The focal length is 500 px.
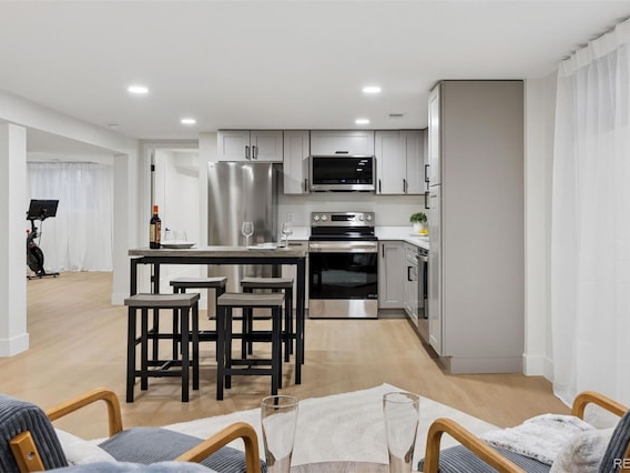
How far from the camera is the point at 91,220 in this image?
36.5 ft

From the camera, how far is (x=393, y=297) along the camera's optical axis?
601 centimetres

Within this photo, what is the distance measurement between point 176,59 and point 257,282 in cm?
181

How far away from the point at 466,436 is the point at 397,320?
4582mm

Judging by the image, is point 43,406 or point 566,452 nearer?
point 566,452

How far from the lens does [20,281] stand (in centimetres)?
469

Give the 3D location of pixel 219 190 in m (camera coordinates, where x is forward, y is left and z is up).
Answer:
(5.96, 1.14, 0.55)

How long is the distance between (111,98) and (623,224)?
4.17 metres

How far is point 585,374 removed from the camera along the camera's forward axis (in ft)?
9.93

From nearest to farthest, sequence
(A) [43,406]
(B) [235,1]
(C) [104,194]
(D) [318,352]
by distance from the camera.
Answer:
1. (B) [235,1]
2. (A) [43,406]
3. (D) [318,352]
4. (C) [104,194]

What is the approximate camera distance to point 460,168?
3.90m

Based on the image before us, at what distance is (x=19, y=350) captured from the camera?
4.63 metres

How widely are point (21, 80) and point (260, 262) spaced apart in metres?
2.40

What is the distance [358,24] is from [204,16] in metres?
0.84

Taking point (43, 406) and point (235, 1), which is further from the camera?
point (43, 406)

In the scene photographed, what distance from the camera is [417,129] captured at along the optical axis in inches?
242

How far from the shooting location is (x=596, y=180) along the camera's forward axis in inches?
116

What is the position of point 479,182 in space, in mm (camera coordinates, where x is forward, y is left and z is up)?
(3912, -1304, 426)

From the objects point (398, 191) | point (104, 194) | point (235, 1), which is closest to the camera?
point (235, 1)

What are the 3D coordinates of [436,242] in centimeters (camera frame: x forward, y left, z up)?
(407, -100, -5)

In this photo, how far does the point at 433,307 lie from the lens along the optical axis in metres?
4.19

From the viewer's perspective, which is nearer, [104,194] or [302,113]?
[302,113]

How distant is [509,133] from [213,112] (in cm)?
293
